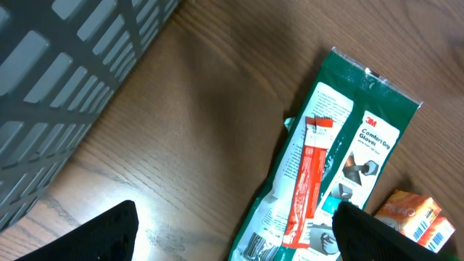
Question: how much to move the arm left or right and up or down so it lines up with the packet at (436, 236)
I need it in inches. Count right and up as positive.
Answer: 9.7, -6.7

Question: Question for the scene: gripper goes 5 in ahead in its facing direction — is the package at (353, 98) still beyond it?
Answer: Yes

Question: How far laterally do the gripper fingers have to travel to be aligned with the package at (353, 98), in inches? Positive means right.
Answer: 5.5

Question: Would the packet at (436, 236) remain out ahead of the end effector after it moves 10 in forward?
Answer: No

